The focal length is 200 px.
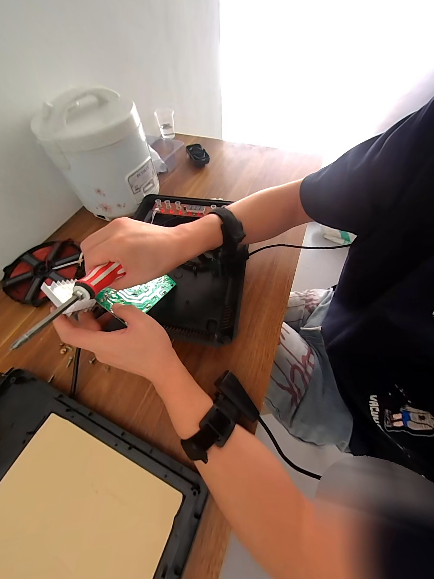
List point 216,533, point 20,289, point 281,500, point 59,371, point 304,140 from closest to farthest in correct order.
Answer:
1. point 281,500
2. point 216,533
3. point 59,371
4. point 20,289
5. point 304,140

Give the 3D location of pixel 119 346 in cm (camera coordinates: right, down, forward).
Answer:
(-11.5, 6.7, 24.1)

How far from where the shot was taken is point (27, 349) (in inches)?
14.59

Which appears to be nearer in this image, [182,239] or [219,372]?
[182,239]

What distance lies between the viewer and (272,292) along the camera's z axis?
40.7 cm

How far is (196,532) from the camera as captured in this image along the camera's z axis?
0.248m

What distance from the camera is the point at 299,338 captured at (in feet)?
1.537

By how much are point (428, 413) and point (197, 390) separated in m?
0.237

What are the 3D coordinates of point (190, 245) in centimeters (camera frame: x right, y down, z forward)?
(-3.6, -6.1, 28.2)

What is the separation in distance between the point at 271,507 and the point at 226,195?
0.617 meters

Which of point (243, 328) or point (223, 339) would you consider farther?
point (243, 328)

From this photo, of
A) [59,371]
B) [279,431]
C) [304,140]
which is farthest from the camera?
[304,140]

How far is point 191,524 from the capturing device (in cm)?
24.8

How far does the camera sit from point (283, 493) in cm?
22.6

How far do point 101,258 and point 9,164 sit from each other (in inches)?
19.02

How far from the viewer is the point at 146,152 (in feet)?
1.601

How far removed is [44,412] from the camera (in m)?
0.304

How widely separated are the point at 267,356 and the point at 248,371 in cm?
4.3

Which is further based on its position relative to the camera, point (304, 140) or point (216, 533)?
point (304, 140)

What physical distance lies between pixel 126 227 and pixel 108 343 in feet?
0.452

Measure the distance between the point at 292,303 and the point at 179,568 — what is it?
18.54 inches

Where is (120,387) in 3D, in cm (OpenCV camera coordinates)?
(-15.8, 16.0, 33.4)

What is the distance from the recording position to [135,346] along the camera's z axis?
0.794 ft
